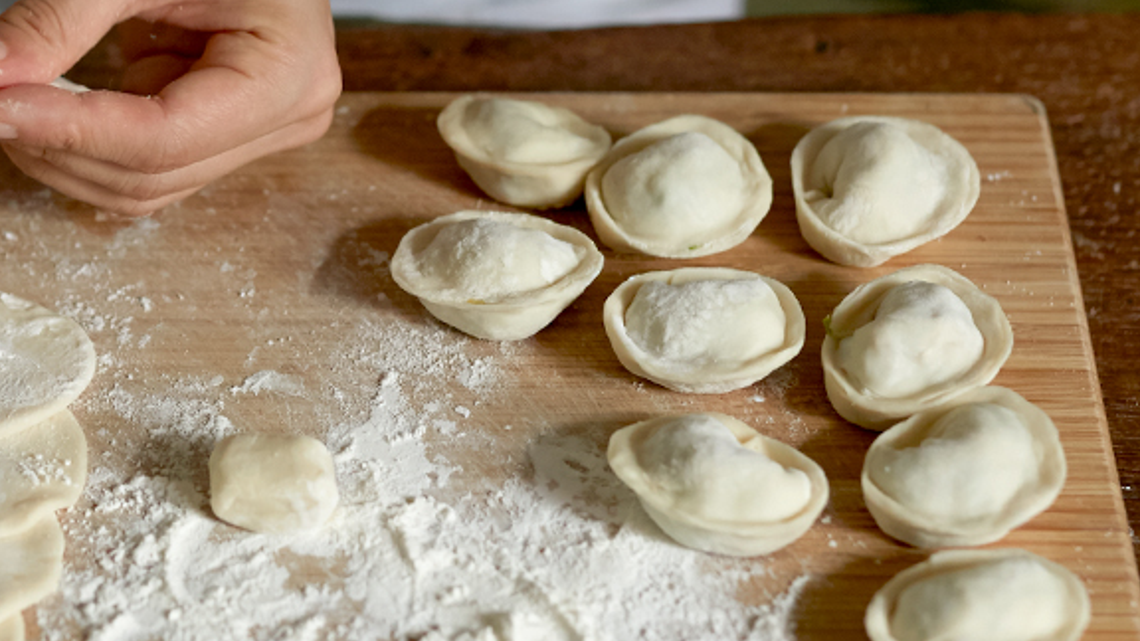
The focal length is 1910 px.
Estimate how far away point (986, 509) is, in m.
0.476
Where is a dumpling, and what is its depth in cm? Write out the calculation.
Pixel: (719, 483)
Edge pixels: (608, 448), (822, 511)
Size in pixels = sqrt((822 - 608)^2 + (511 - 448)^2) = 223 px
Physical size ≈ 5.6 cm
Depth = focal length * physical size / size in pixels = 1910 * 5.6 / 223 = 48.0 cm
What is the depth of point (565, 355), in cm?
53.4
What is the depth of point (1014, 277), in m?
0.546
